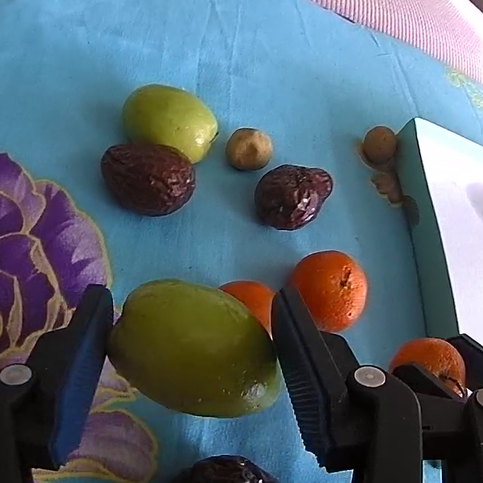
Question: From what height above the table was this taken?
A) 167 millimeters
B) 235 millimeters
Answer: A

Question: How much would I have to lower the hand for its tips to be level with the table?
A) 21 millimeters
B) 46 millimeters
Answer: B

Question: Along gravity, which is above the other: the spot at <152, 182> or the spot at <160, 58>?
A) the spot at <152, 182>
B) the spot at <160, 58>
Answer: A

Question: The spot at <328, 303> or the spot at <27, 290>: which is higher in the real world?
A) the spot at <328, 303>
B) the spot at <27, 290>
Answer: A

